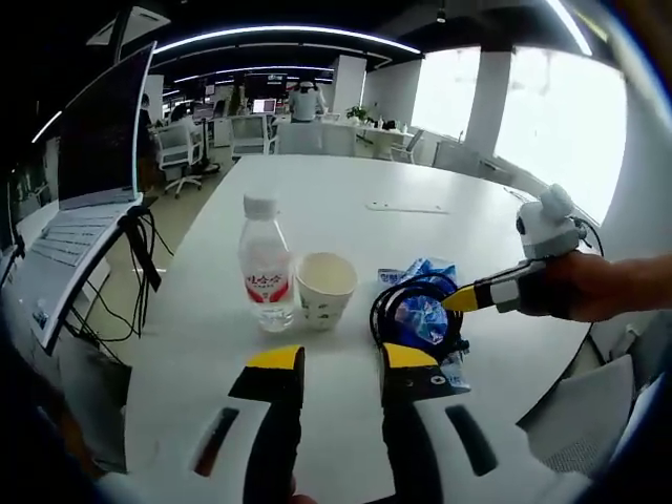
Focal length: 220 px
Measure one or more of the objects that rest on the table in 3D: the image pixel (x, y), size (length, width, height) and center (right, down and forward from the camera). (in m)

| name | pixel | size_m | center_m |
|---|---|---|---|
| clear plastic water bottle | [265, 257] | [0.049, 0.021, 0.172] | [-0.068, 0.032, 0.218] |

